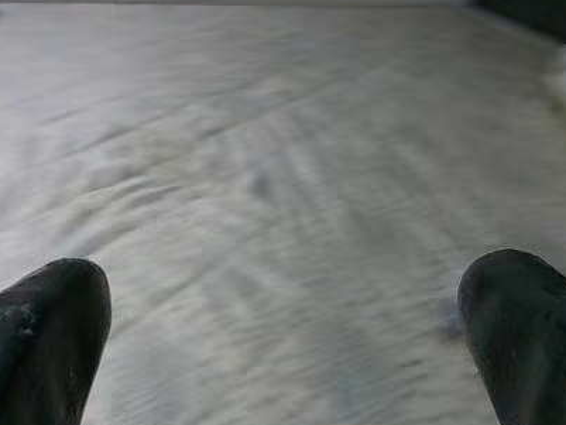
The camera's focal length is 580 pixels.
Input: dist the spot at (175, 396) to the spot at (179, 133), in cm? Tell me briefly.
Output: Between the spot at (175, 396) and the spot at (179, 133), the distance is 44.3 cm.
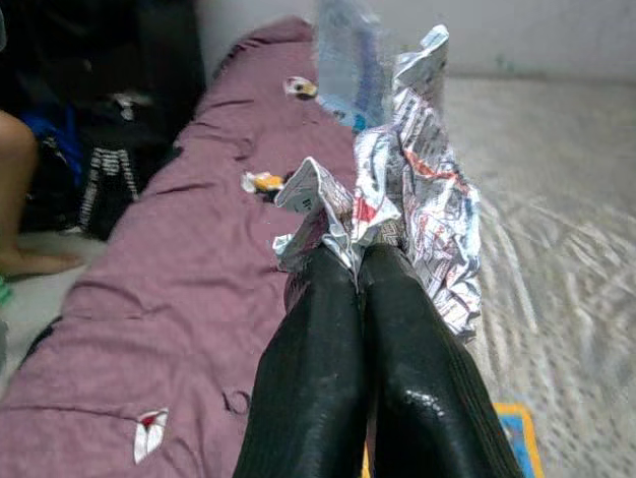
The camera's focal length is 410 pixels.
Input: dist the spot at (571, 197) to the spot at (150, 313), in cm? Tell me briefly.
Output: Between the spot at (571, 197) and the spot at (150, 313), the distance is 76.0 cm.
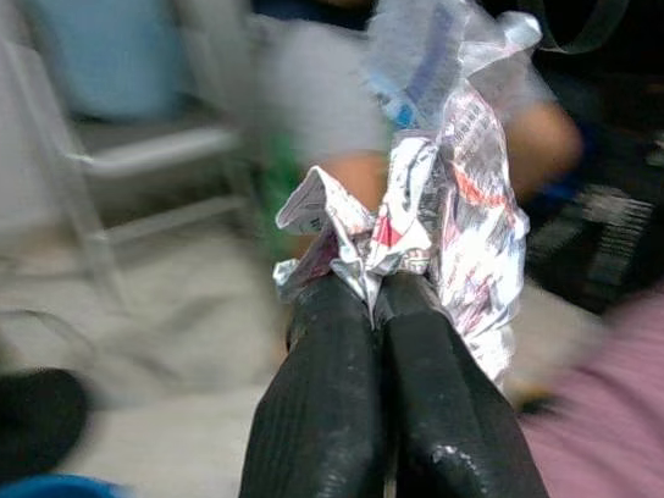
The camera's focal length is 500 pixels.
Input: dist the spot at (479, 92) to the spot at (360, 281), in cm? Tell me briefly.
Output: Between the spot at (479, 92) and the spot at (360, 281), the distance is 6.9 cm.
